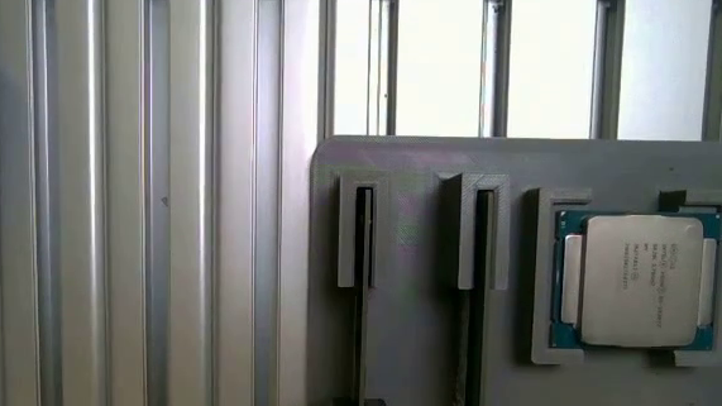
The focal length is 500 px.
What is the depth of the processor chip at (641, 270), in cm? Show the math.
Physical size: about 4.2 cm
Endpoints: (637, 346), (645, 215)
Size in the image = sqrt((645 - 637)^2 + (346 - 215)^2) = 131 px
Distance from the camera = focal length * physical size / size in the image = 500 * 4.2 / 131 = 16.0 cm
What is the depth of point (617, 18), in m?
0.174
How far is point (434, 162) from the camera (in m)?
0.169
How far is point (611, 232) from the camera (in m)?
0.156
